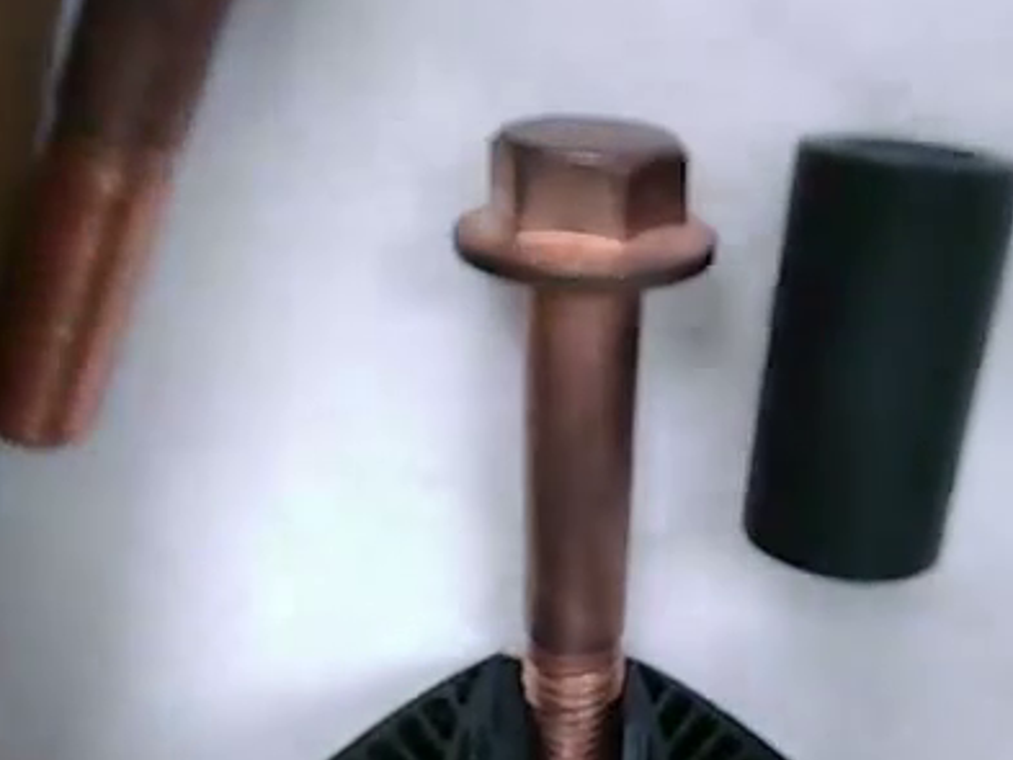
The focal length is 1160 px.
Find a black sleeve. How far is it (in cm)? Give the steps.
Location: (880, 356)
Edges: (770, 340), (978, 378)
Apparent span = √((978 − 770)² + (378 − 340)²) = 211 px
Actual span ≈ 1.7 cm
Distance = focal length × actual span ÷ apparent span = 1160 × 1.7 ÷ 211 = 9.3 cm
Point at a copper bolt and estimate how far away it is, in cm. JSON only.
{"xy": [581, 431], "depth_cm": 9.9}
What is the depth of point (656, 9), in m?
0.096
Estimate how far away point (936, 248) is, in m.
0.088
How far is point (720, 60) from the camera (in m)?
0.097
